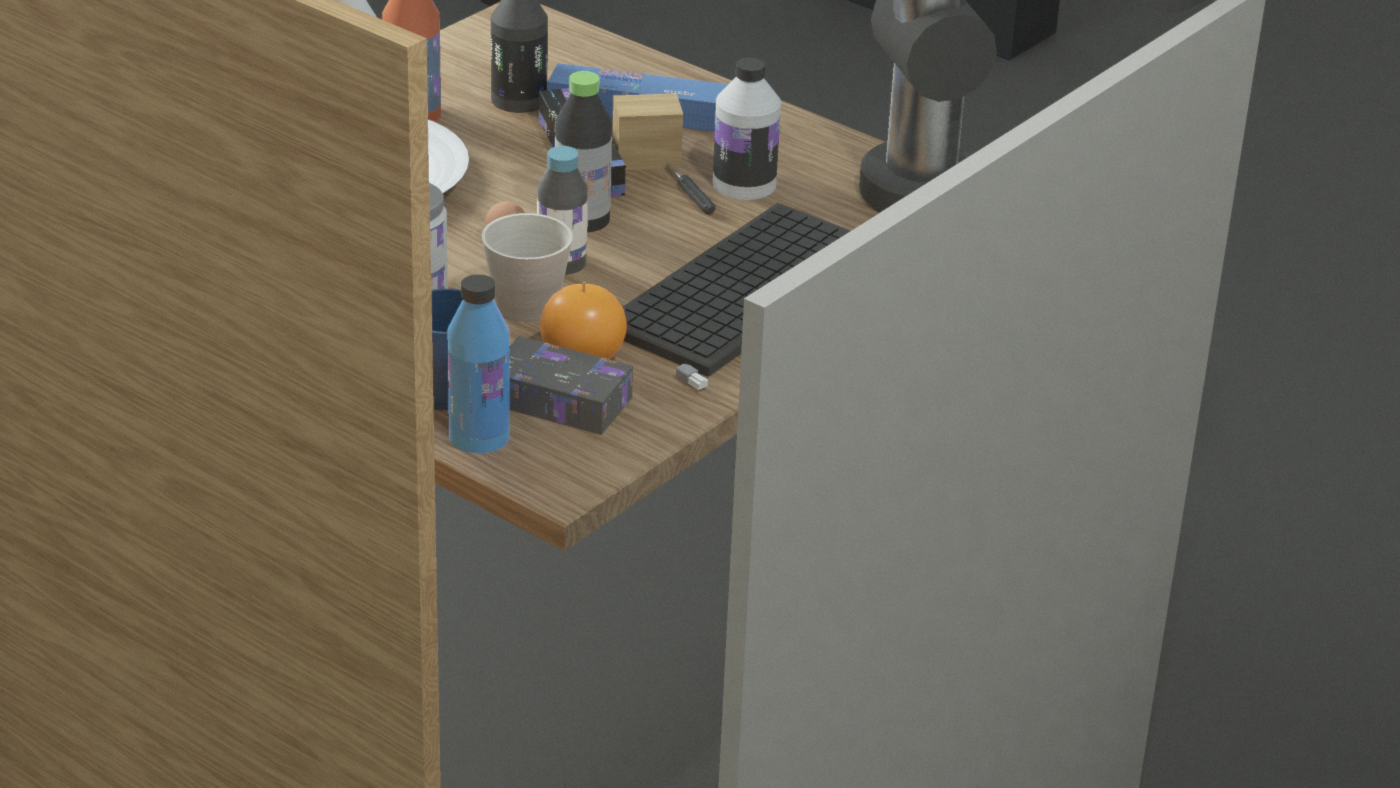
In this image, the depth of the bottle near (746,134) is roughly 2.93 m.
As far as I can tell, the plug near (690,377) is 2.67 m from the camera.
From the camera's viewpoint, the farther of the spot at (1252,658) and the spot at (939,139) is the spot at (1252,658).
Between the spot at (865,23) and the spot at (740,629), the more distant from the lens is the spot at (865,23).
